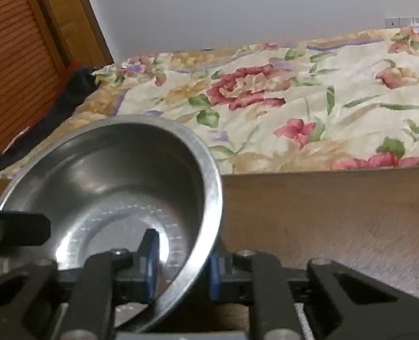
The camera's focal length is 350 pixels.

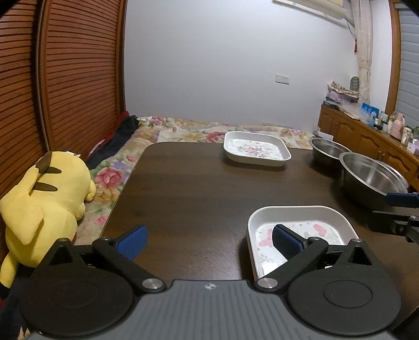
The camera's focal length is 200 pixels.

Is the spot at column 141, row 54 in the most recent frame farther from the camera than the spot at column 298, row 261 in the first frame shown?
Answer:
Yes
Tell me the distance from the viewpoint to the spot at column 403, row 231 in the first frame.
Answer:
~17.0 cm
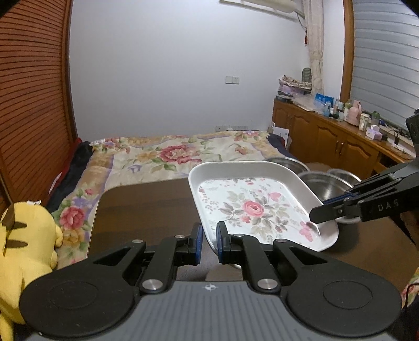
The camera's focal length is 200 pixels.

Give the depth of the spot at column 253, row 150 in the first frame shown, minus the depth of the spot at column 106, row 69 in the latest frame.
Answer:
-84.0 cm
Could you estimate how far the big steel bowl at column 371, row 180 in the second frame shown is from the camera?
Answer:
~34.8 cm
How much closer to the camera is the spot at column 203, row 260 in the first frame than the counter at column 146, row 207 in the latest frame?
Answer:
27.0 cm
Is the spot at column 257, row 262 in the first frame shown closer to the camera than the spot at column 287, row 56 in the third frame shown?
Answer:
Yes
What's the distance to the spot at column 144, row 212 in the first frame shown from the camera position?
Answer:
~18.7 cm
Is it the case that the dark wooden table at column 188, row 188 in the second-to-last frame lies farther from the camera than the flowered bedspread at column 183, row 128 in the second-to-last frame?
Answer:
No
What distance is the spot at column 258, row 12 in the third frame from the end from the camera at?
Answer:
~183.3 cm
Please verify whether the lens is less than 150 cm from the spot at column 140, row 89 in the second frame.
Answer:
No
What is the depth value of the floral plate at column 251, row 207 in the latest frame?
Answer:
~21.4 cm
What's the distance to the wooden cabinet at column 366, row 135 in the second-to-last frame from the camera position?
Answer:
~133.6 cm
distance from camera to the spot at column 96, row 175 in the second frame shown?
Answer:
~68.3 cm
